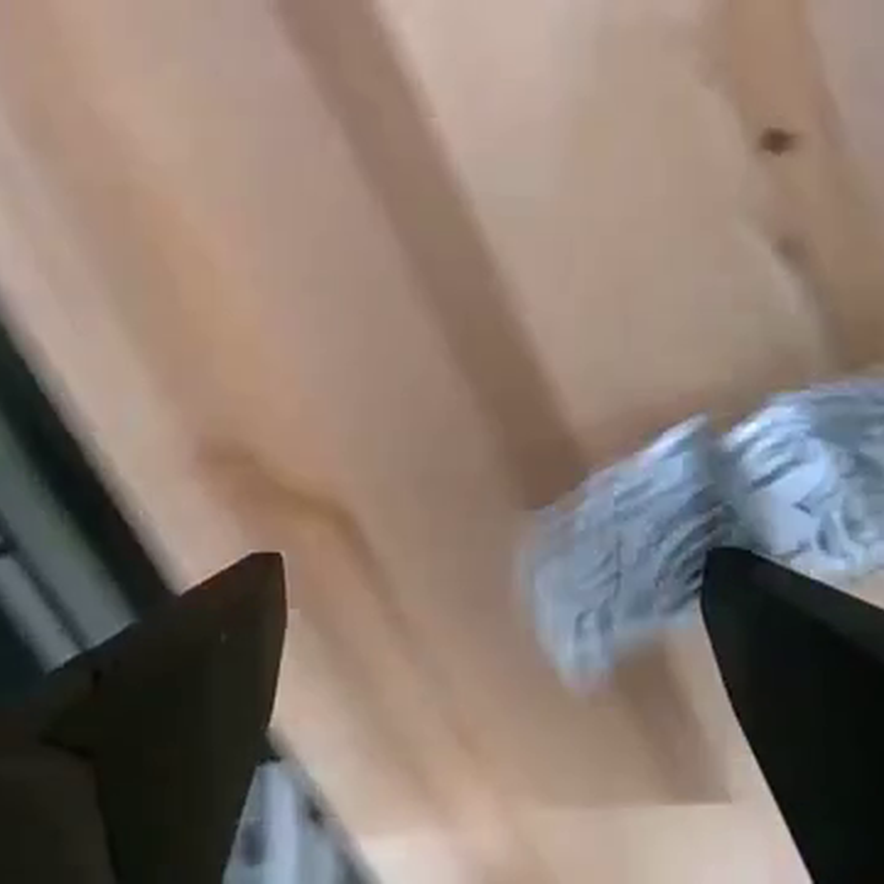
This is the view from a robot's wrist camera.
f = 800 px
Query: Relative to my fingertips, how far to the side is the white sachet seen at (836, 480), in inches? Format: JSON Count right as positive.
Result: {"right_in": 1.6}
